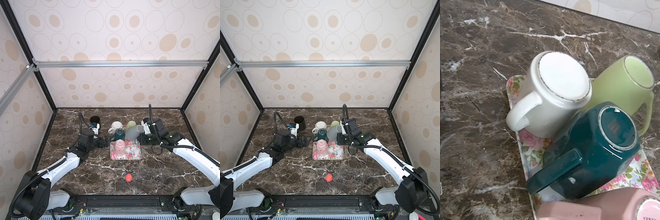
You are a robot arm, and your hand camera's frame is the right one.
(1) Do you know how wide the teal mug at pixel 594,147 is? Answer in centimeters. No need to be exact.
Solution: 7 cm.
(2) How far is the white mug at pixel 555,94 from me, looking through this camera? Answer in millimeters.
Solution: 222 mm.
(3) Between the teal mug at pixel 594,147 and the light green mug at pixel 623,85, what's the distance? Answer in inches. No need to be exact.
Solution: 5 in.
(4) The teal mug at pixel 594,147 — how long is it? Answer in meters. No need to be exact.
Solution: 0.13 m.
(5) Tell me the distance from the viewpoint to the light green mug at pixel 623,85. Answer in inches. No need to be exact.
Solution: 11 in.
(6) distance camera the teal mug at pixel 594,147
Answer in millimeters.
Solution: 184 mm.
